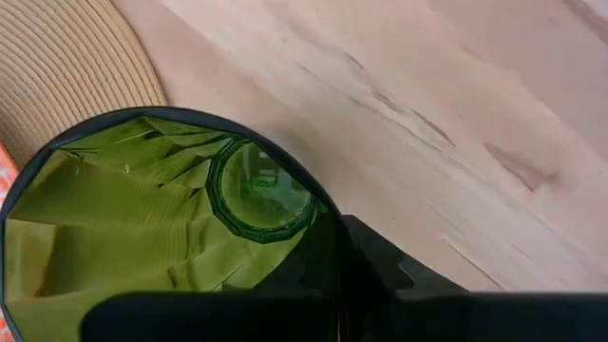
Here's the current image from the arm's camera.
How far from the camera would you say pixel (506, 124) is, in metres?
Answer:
Its depth is about 0.17m.
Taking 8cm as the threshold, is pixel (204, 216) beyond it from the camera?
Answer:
Yep.
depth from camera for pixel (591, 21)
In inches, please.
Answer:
Around 6in.
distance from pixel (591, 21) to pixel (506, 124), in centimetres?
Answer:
Around 6cm, point to point.
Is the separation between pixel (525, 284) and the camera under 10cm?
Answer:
Nope.
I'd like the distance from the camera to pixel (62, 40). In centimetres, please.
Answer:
The camera is 19cm from pixel (62, 40).
